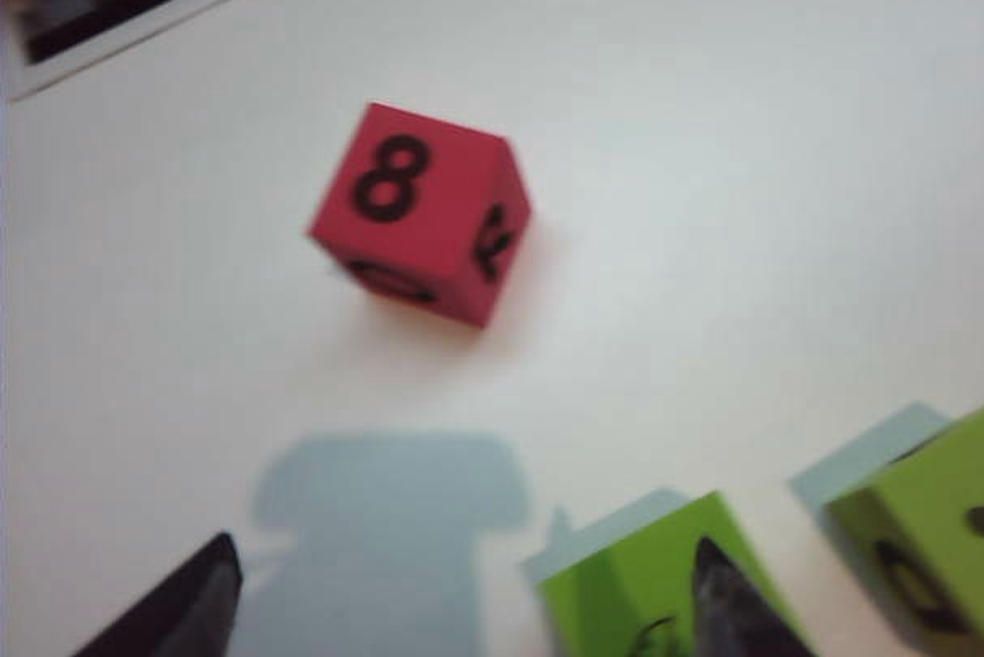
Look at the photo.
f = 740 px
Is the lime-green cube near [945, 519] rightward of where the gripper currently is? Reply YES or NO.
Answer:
YES.
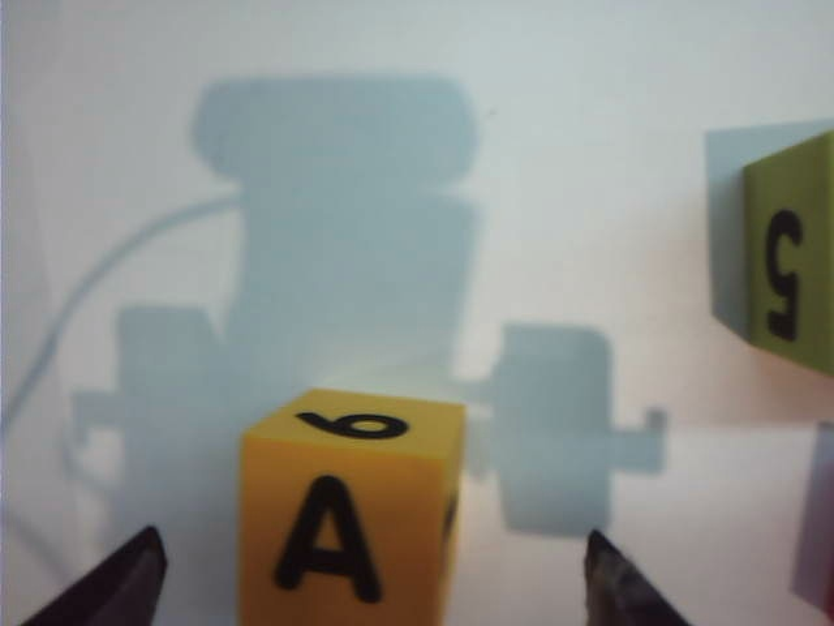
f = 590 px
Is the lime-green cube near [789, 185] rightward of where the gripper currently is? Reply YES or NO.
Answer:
YES.
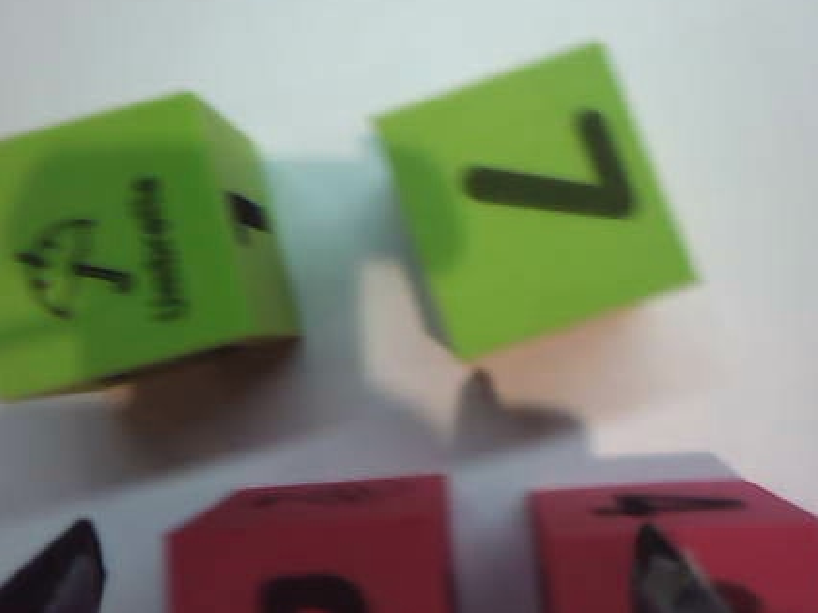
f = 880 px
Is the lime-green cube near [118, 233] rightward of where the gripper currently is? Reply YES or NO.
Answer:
NO.
